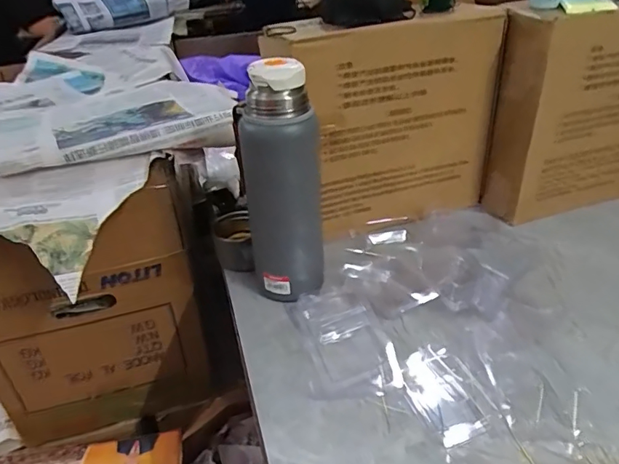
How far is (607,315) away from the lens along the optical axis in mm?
524

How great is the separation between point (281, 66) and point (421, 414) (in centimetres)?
34.1

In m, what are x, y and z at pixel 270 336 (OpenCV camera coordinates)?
(-0.042, 0.114, 0.530)

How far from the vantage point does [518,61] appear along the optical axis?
602 millimetres

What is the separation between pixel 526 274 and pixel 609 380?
0.147 meters

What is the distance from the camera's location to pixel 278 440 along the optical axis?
1.392ft

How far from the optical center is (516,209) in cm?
66.8

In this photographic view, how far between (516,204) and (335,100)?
0.296 m

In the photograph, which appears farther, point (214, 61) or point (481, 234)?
point (214, 61)

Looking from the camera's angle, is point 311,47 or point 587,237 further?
point 587,237

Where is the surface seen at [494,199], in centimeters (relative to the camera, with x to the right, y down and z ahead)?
(27.0, -4.7, 70.7)

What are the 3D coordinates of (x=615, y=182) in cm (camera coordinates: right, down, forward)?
(45.2, -7.4, 71.4)

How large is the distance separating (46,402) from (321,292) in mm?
530

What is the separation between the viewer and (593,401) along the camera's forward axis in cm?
43.2

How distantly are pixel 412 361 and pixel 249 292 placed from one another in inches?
8.51

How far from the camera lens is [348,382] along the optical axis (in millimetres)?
462

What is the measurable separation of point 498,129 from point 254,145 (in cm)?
36.0

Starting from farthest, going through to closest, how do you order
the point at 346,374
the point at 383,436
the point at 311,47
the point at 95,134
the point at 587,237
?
the point at 587,237 → the point at 95,134 → the point at 311,47 → the point at 346,374 → the point at 383,436

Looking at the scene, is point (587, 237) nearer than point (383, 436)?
No

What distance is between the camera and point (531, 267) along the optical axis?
58.4 cm

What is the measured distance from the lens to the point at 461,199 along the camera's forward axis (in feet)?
2.297

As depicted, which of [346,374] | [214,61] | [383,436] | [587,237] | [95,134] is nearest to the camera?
[383,436]

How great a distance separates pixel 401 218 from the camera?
2.274 feet
